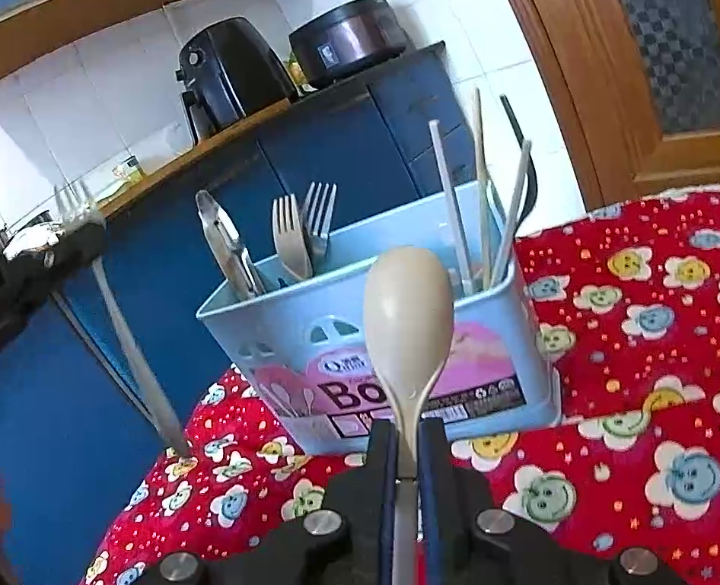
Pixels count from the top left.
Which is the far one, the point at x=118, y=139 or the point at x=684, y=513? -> The point at x=118, y=139 lies farther out.
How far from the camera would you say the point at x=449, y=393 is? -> The point at x=449, y=393 sits about 25.1 centimeters away.
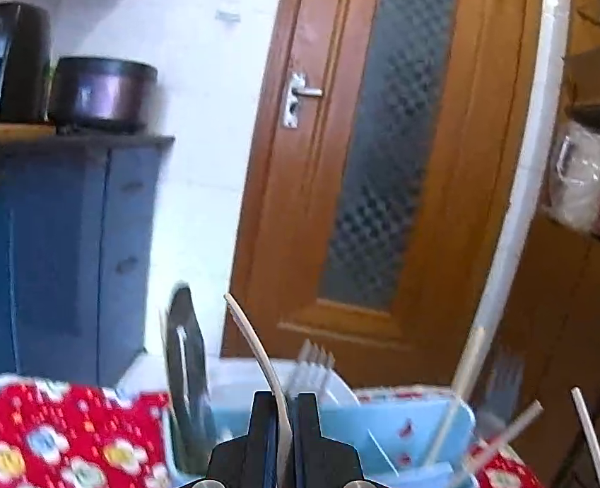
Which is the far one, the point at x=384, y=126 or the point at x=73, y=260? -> The point at x=384, y=126 lies farther out.
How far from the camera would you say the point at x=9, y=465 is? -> The point at x=9, y=465 sits about 27.0 centimeters away.
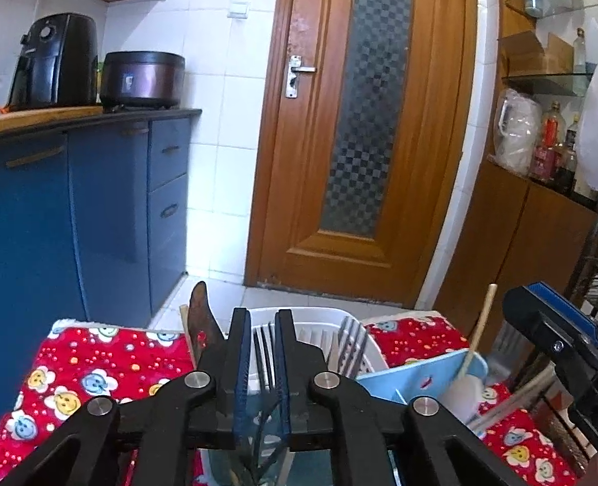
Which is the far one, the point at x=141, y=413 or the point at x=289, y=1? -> The point at x=289, y=1 lies farther out.
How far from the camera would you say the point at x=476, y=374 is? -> The point at x=476, y=374 sits about 19.5 centimeters away.
